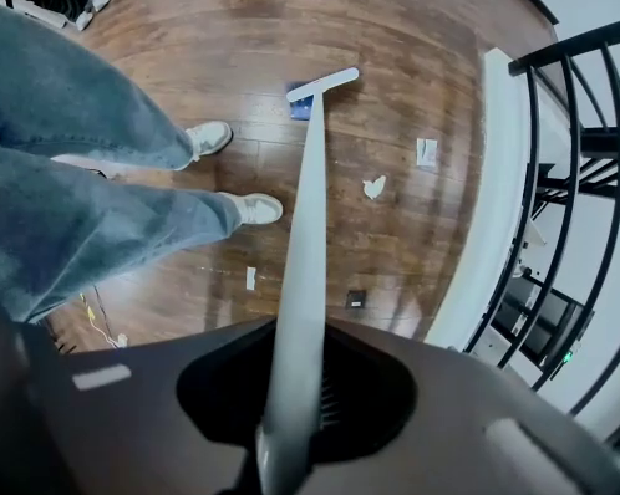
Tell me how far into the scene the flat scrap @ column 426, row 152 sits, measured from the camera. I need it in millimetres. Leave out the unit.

594

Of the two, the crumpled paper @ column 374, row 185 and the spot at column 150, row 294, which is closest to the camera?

crumpled paper @ column 374, row 185

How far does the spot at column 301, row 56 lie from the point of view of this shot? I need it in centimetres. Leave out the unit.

45.3

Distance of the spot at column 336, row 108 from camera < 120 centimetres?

yes

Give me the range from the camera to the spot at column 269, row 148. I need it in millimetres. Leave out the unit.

566

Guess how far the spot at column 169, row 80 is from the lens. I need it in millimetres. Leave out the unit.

435

